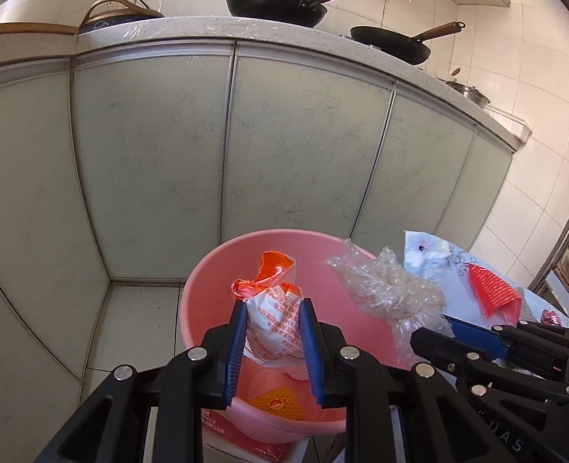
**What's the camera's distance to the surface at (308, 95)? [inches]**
19.7 inches.

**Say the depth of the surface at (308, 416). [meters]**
0.235 meters.

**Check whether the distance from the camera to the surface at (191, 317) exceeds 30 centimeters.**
No.

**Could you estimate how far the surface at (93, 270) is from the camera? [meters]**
0.557 meters.

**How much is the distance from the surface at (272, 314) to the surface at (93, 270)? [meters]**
0.702 meters.

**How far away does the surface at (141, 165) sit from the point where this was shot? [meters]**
0.502 meters.

